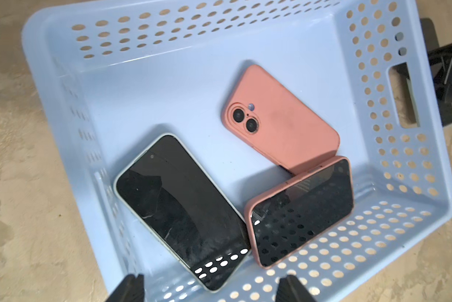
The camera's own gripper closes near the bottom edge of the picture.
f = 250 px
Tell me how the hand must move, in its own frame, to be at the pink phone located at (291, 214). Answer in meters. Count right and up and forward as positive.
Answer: [0.08, -0.09, 0.14]
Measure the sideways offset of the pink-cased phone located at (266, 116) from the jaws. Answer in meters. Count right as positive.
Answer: 0.06
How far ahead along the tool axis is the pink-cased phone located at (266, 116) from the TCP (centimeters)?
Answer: 19
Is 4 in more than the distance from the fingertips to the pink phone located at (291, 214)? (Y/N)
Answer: N
